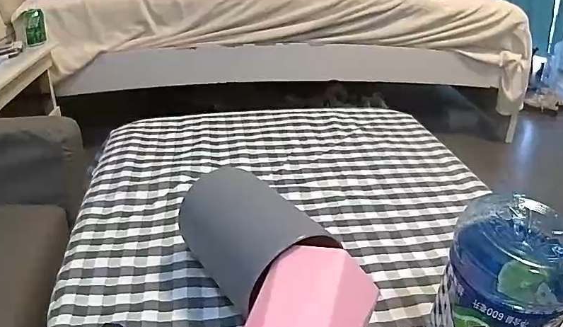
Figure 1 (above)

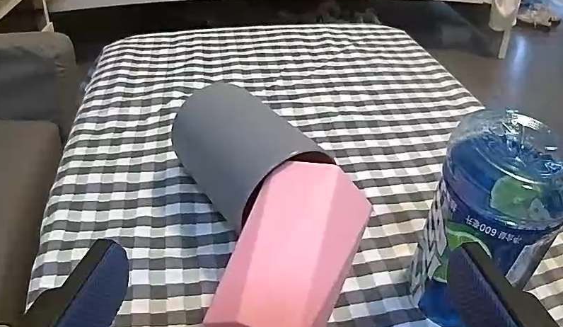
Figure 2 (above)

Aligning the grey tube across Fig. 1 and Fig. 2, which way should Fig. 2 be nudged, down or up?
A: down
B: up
A
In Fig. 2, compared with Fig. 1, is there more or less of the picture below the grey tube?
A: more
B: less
A
